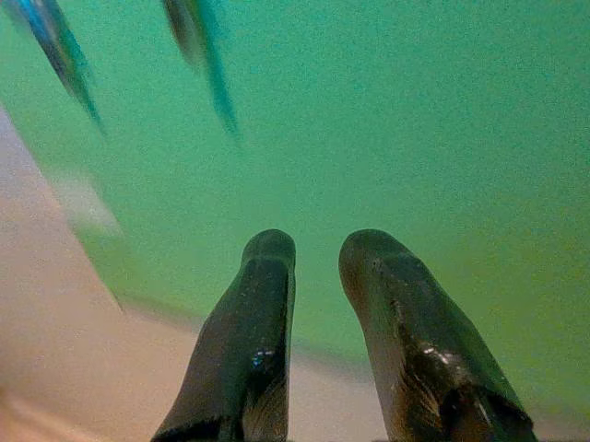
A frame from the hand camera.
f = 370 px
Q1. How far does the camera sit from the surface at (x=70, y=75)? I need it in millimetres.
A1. That's 216 millimetres.

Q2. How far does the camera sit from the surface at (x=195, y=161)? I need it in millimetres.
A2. That's 217 millimetres.

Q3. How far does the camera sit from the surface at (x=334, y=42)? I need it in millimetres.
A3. That's 156 millimetres.

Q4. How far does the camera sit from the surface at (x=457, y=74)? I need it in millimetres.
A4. That's 146 millimetres.

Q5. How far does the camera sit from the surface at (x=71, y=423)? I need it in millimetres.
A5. That's 820 millimetres.

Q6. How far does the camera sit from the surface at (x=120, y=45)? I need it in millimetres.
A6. That's 191 millimetres.

